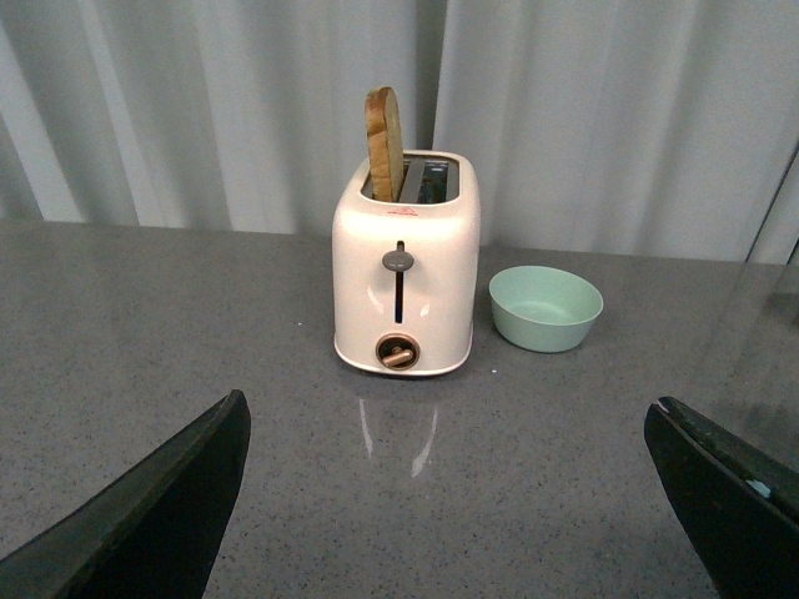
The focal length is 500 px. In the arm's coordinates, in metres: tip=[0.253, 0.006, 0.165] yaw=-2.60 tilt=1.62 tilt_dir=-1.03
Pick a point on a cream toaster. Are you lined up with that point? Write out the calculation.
Cream toaster: pixel (402, 275)
Where the gripper would land if it went straight down: below the image
Offset right in the image ≈ -0.003 m
Offset up in the image ≈ 0.286 m
Image right, in the arm's axes = (cos(yaw), sin(yaw)) = (cos(-2.60), sin(-2.60)) = (-0.857, -0.516)
Image up, in the arm's axes = (-sin(yaw), cos(yaw)) = (0.516, -0.857)
Move = offset right × image right + offset up × image up = -0.003 × (-0.857, -0.516) + 0.286 × (0.516, -0.857) = (0.150, -0.244) m
Goal = tip + move = (0.253, 0.006) + (0.150, -0.244) = (0.403, -0.238) m
Length of the move = √(0.150² + (-0.244)²) = 0.286 m
Lined up (within 0.02 m)? 0.286 ≥ 0.02, so no
